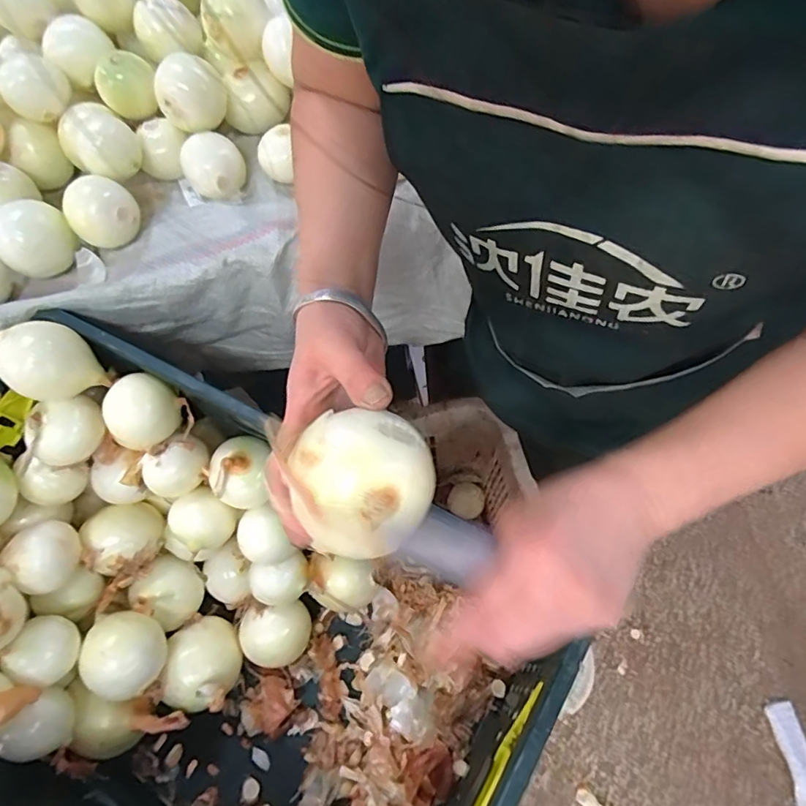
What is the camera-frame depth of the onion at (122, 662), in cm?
55.0
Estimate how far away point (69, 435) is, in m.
0.488
